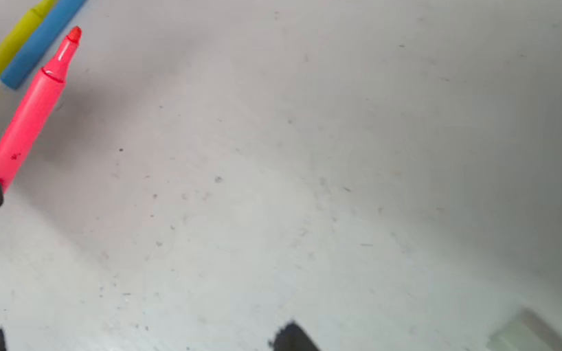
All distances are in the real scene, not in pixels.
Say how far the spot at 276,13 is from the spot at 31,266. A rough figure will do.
0.22 metres
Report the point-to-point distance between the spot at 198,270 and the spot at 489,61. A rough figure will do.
0.17 metres
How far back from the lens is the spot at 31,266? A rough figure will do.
0.29 metres
